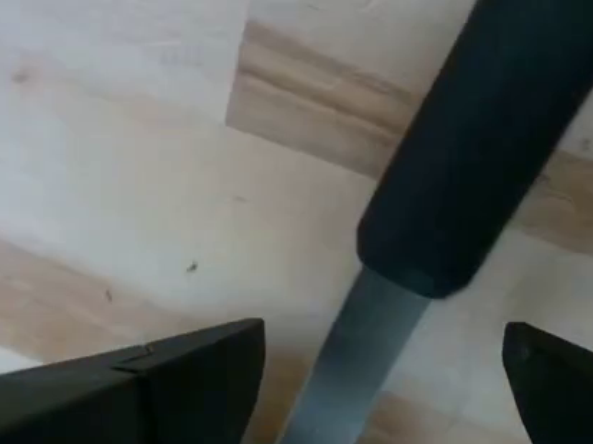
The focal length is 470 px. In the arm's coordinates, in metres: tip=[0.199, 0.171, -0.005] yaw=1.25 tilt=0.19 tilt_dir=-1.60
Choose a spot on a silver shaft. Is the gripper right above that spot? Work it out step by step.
Silver shaft: pixel (378, 318)
Where the gripper would land: (388, 333)
Offset right in the image ≈ -0.003 m
Offset up in the image ≈ 0.004 m
Image right, in the arm's axes = (cos(yaw), sin(yaw)) = (cos(1.25), sin(1.25)) = (0.315, 0.949)
Image up, in the arm's axes = (-sin(yaw), cos(yaw)) = (-0.949, 0.315)
Move = offset right * image right + offset up * image up = -0.003 * (0.315, 0.949) + 0.004 * (-0.949, 0.315) = (-0.005, -0.002) m
New position = tip + move = (0.199, 0.171) + (-0.005, -0.002) = (0.194, 0.169) m
Distance to move = sqrt((-0.005)^2 + (-0.002)^2) = 0.005 m
Lined up (within 0.02 m)? 0.005 < 0.02, so yes
